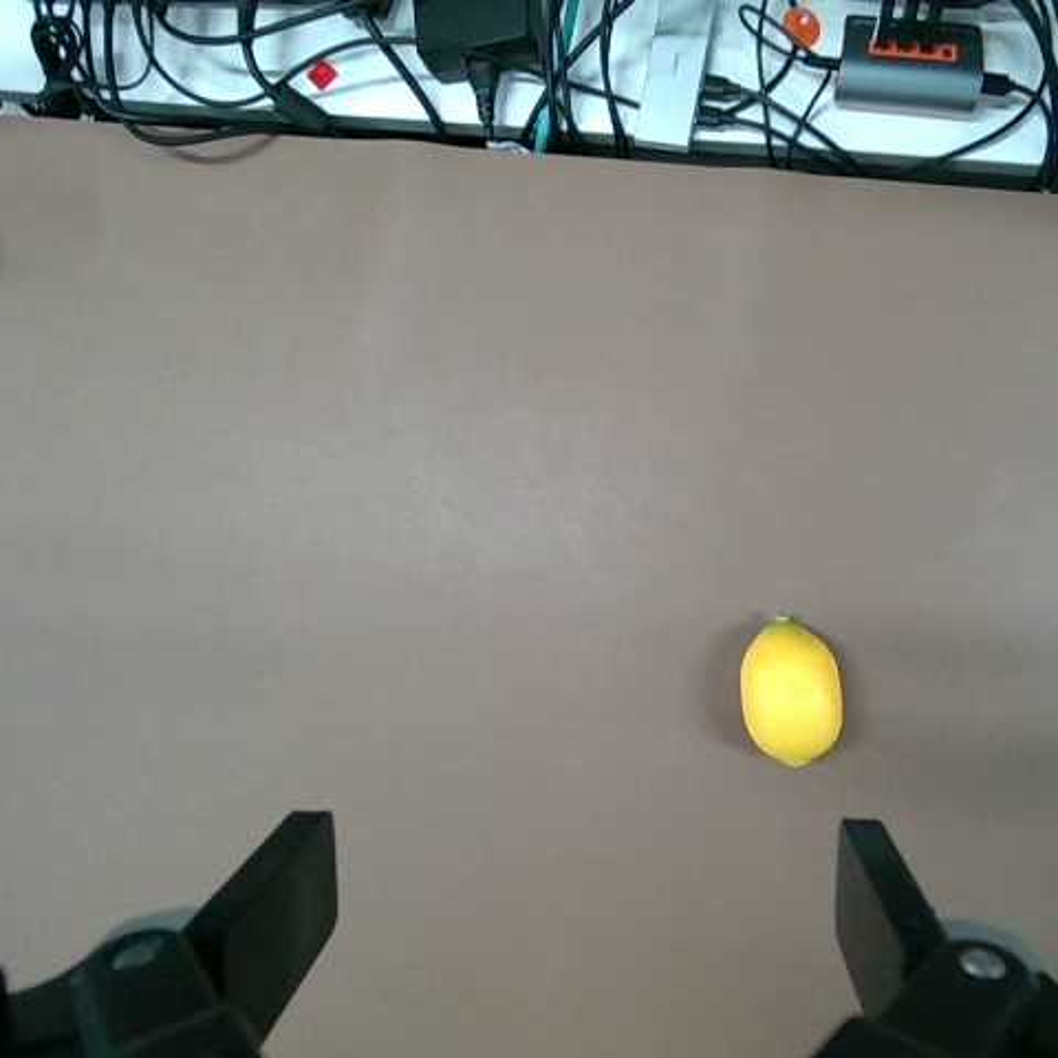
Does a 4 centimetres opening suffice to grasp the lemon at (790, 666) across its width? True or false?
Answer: False
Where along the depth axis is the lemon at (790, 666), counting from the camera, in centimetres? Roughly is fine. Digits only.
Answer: 52
